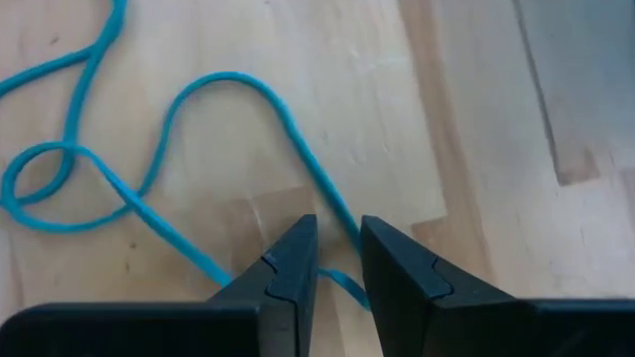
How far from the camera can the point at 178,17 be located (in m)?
0.107

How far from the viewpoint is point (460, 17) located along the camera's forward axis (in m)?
0.121

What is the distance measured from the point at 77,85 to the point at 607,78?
7.18 inches

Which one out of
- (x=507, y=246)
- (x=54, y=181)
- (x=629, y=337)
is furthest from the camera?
(x=507, y=246)

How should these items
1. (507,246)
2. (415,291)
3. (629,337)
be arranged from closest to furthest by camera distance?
(629,337), (415,291), (507,246)

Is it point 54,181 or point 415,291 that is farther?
point 54,181

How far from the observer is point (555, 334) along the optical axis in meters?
0.036

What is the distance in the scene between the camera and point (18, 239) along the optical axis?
9.7 centimetres

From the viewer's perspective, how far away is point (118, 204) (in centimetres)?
10.1

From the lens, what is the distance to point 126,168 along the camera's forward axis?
0.102m

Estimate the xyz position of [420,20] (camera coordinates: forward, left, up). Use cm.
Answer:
(11.8, -3.6, 5.5)

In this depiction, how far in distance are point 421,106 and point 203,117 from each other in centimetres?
7.2

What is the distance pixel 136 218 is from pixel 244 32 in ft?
0.220

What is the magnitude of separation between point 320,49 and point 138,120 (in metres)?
0.062

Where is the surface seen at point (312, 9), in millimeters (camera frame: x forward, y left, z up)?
(113, 2, 56)

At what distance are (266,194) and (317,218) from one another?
0.059 feet

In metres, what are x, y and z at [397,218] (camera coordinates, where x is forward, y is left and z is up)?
(0.113, -0.026, -0.013)

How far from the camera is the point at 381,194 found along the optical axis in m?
0.113

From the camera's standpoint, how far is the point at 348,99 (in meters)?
0.113

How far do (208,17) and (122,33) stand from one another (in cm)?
2.7

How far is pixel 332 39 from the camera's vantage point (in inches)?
4.47

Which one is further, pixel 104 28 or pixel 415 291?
pixel 104 28

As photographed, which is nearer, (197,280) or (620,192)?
(197,280)
